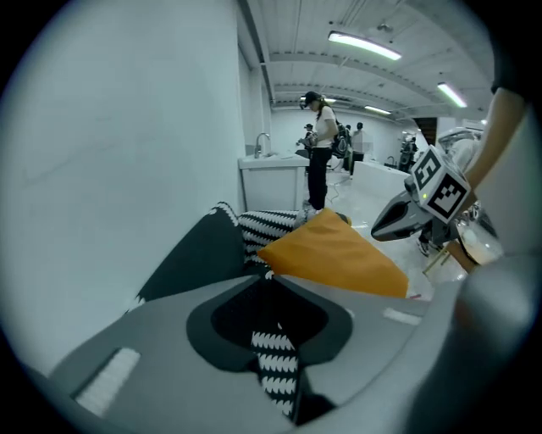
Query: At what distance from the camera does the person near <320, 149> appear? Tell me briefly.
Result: It's about 56.7 inches away.
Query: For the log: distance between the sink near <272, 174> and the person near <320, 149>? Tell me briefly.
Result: They're about 37.5 inches apart.
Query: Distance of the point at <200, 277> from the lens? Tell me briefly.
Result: Approximately 13.5 inches.
